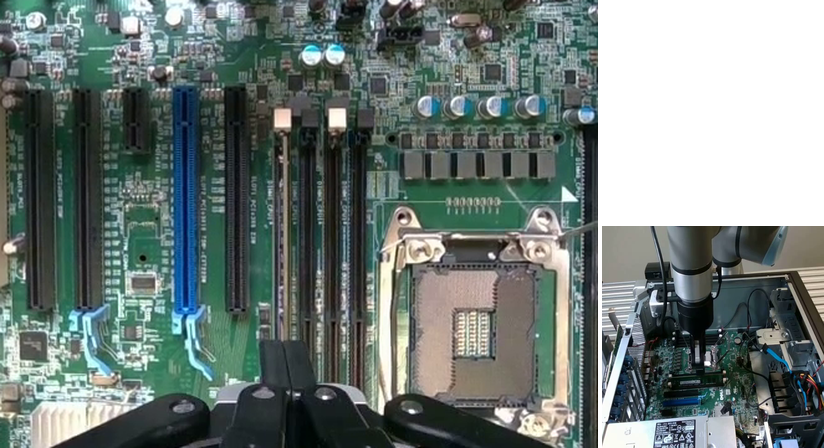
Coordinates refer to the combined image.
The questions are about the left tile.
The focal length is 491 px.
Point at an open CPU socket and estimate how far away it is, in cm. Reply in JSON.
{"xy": [470, 323], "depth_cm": 19.8}
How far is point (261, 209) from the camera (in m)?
0.202
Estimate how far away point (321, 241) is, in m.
0.200
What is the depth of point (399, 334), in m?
0.199
